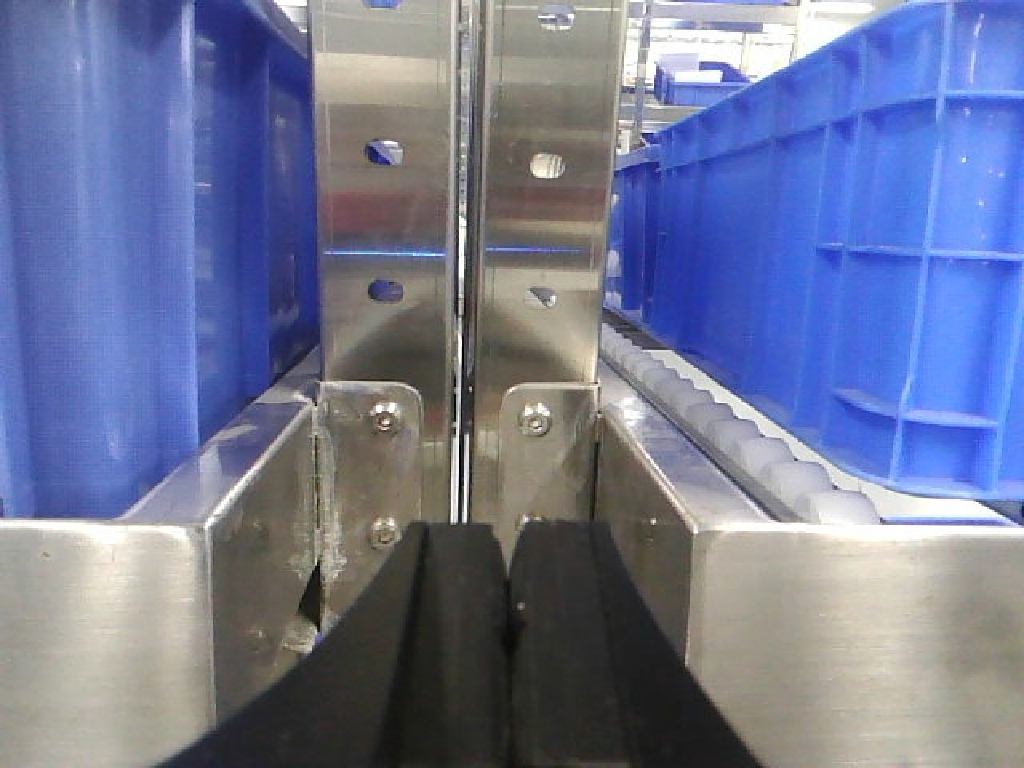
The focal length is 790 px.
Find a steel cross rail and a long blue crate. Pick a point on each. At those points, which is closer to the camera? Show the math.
Steel cross rail: pixel (111, 639), depth ≈ 17.9 cm
Long blue crate: pixel (847, 239), depth ≈ 30.3 cm
Comparison: 17.9 < 30.3
Answer: steel cross rail
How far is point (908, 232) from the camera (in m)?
0.265
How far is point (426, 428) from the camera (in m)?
0.305
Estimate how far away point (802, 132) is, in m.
0.347
